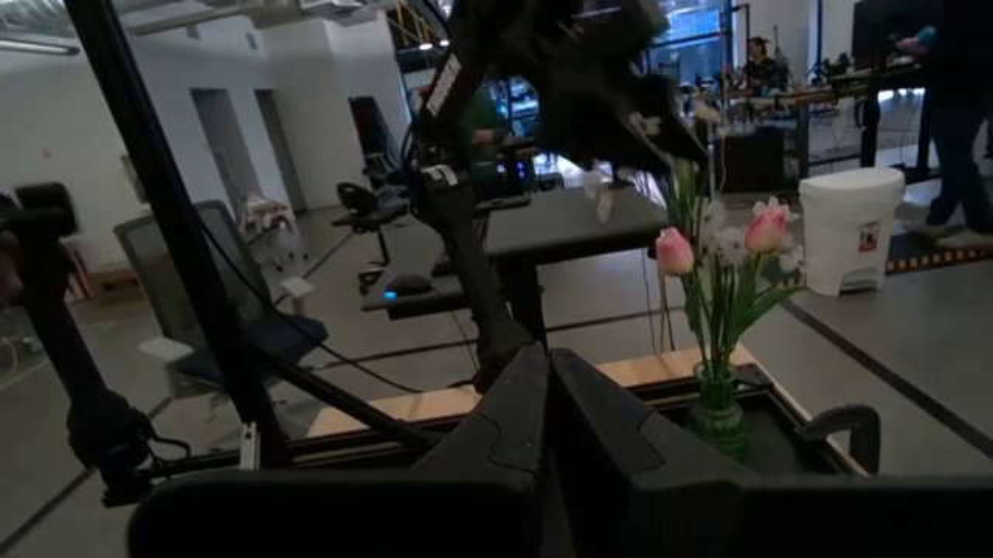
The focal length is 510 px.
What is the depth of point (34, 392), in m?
3.46
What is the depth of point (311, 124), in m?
5.54
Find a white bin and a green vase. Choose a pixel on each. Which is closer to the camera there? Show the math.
White bin: pixel (852, 225), depth ≈ 256.8 cm
Green vase: pixel (717, 406), depth ≈ 59.9 cm
Depths: 59.9 < 256.8
Closer: green vase
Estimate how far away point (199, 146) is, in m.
5.08
